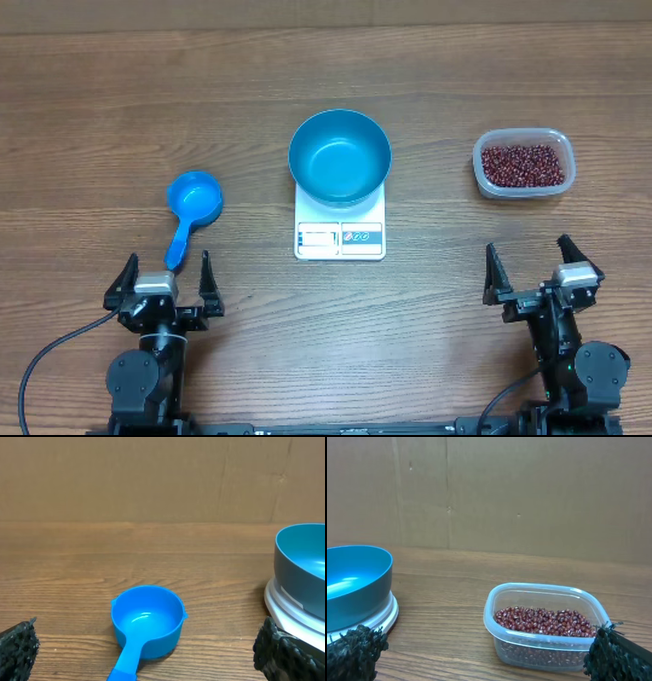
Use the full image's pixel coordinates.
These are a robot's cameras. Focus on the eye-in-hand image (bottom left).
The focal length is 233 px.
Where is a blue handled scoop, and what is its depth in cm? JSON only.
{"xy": [145, 622], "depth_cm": 30.9}
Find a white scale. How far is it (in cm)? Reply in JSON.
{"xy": [306, 616], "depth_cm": 27.1}
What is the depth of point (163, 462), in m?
0.54
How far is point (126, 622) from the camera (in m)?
0.30
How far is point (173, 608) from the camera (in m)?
0.29
